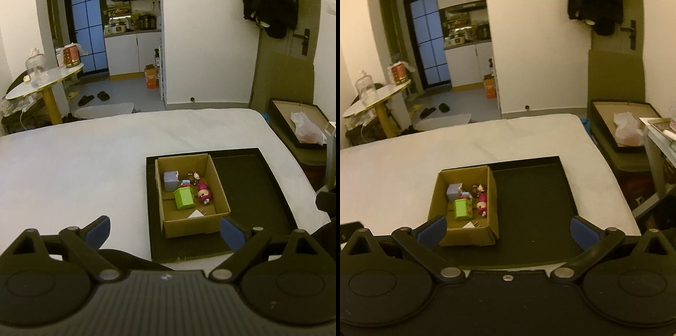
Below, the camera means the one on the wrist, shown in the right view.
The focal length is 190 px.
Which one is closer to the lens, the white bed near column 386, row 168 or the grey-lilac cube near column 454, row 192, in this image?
grey-lilac cube
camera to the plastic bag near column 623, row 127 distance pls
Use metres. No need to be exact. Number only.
0.70
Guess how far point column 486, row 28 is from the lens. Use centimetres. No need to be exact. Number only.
242
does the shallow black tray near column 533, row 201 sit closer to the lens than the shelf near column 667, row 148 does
No.
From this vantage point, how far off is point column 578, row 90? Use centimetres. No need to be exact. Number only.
174
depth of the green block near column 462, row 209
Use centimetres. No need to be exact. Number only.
49
